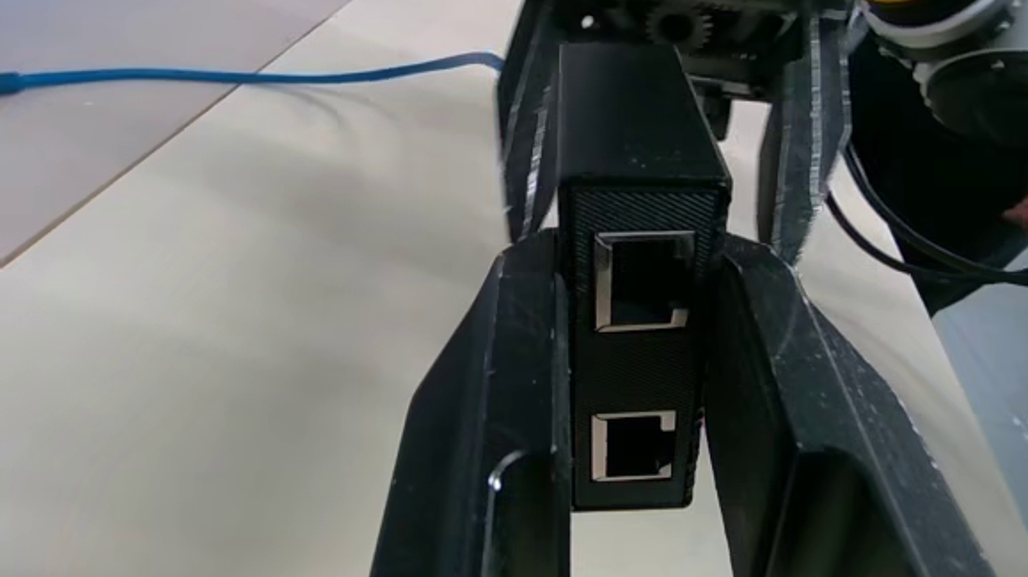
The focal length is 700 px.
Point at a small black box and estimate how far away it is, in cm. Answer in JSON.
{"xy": [645, 178], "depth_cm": 8.1}
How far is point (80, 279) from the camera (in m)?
0.245
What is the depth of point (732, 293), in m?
0.081
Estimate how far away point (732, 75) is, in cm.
16.0
